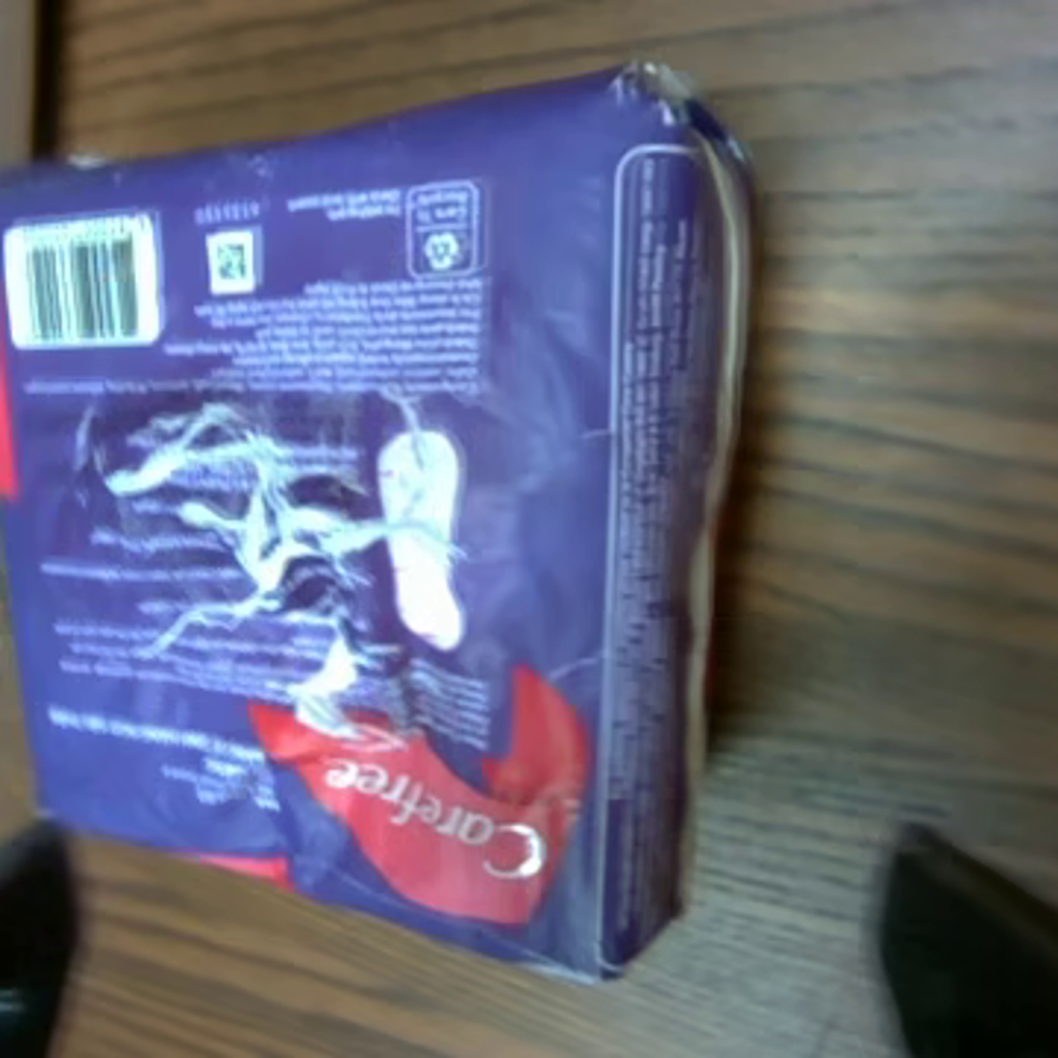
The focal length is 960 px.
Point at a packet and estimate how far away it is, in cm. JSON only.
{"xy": [360, 342], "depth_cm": 13.2}
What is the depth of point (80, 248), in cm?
14.9
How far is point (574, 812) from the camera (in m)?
0.131
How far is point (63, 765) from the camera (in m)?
0.176
